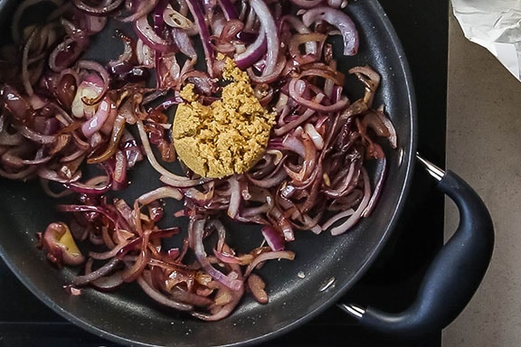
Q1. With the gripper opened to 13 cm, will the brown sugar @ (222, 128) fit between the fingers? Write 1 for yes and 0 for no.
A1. 1

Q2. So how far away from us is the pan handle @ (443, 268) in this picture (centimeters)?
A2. 71.1 cm.

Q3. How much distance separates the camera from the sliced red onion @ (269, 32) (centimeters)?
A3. 75.1 cm.

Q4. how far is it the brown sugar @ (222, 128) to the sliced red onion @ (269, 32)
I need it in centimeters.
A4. 7.4 cm.

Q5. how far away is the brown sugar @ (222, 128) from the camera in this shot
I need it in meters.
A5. 0.745 m.

